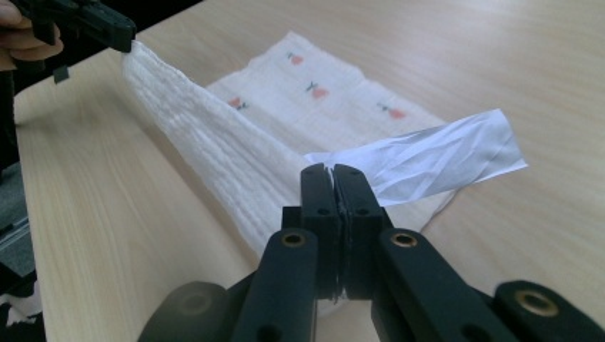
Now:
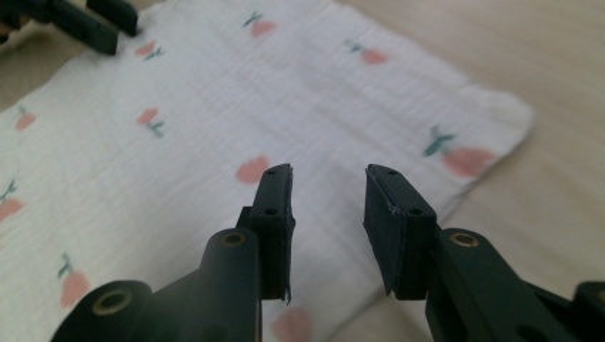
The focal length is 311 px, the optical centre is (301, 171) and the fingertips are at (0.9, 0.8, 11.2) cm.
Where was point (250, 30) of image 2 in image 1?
[311, 94]
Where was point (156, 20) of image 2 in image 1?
[237, 83]
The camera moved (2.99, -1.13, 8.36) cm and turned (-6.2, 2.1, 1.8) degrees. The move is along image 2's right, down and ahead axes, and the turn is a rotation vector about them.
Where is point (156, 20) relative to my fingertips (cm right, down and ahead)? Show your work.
In image 1: (237, 83)
Lens distortion: small
With the camera's turn undone = (237, 83) rotated by (6.2, -2.1, -1.8) degrees = (219, 47)
Shift in x = 219 - 156 = 63 px
Pixels from centre = 219 - 301 = -82 px
Depth = (focal length * move right - pixels from centre * move ahead) / shift = (311 * 2.99 - (-82) * 8.36) / 63 = (929.89 - (-685.52)) / 63 = 1615.41 / 63 = 25.6 cm
Right of the camera ~ -12.1 cm
Down from the camera ~ -12.7 cm
Offset = (right, down, depth) - fingertips = (-12.1, -12.7, 25.6) - (0.9, 0.8, 11.2) = (-13.0, -13.5, 14.4) cm
Would closing now pinch that exact spot? no
